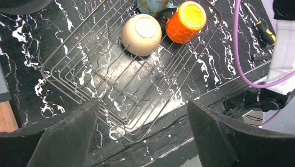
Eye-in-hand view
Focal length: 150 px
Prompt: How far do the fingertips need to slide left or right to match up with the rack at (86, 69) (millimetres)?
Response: It comes to 157 millimetres to the left.

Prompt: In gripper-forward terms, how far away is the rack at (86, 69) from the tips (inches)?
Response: About 8.5 inches, forward only.

